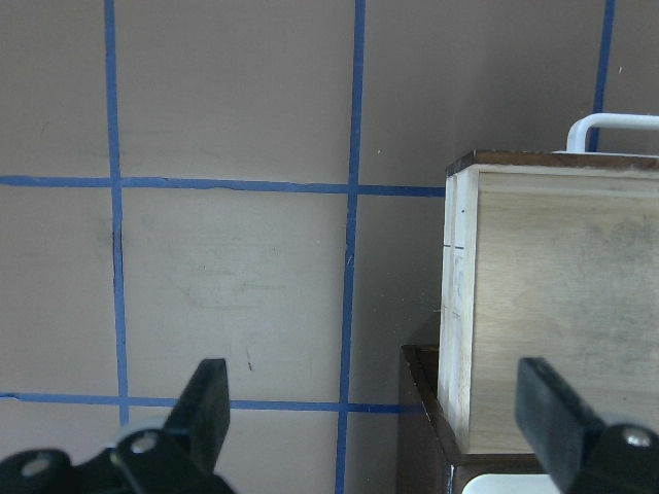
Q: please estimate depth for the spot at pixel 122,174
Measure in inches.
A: About 18.9 in.
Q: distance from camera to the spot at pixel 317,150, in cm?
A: About 47.9 cm.
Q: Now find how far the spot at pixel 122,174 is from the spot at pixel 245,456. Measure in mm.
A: About 327 mm.
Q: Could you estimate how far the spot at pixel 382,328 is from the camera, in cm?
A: About 50.8 cm.
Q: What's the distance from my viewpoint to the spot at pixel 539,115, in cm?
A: About 47.7 cm.
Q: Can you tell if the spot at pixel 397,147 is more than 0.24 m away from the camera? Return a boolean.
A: True
